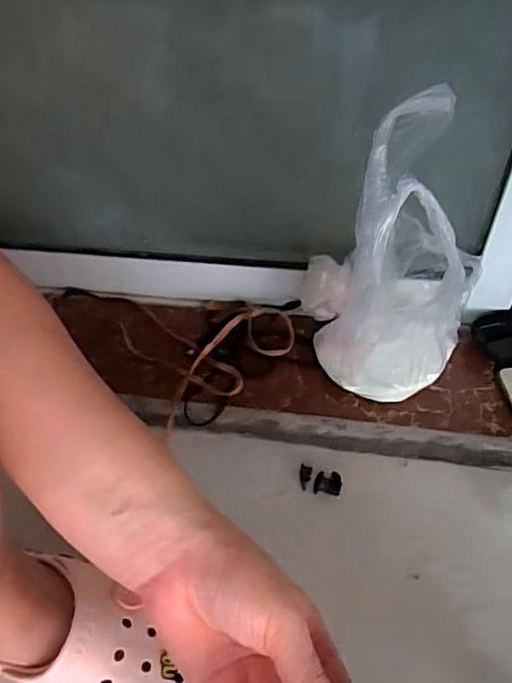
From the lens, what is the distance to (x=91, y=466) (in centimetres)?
29.1

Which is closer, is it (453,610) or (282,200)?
(453,610)

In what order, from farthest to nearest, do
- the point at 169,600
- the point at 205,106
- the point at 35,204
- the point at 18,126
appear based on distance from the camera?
the point at 35,204 > the point at 18,126 > the point at 205,106 > the point at 169,600

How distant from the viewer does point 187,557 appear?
0.910ft

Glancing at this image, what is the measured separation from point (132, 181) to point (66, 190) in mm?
74

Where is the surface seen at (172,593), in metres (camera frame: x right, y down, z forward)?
(-0.041, 0.123, 0.275)

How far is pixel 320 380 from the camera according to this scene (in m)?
0.577

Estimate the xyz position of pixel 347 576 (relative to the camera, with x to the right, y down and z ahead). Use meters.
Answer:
(0.081, 0.208, 0.501)

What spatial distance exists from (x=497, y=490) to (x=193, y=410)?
0.986ft

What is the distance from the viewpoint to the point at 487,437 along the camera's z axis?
0.534 m

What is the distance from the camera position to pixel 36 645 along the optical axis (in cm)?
40.7

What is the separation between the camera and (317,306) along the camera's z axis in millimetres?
543

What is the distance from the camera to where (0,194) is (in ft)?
1.928

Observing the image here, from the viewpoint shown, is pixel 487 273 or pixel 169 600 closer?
pixel 169 600

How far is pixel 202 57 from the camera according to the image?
0.424 metres

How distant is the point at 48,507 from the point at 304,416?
0.312m

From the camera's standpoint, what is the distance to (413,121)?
1.359ft

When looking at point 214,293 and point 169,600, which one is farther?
point 214,293

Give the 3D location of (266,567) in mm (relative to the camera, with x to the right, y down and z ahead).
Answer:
(5, 112, 281)

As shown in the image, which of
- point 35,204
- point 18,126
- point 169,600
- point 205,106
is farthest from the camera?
point 35,204

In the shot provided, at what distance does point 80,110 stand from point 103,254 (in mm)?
169

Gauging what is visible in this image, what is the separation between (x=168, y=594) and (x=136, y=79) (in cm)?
38.9

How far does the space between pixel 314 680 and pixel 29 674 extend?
0.855 feet
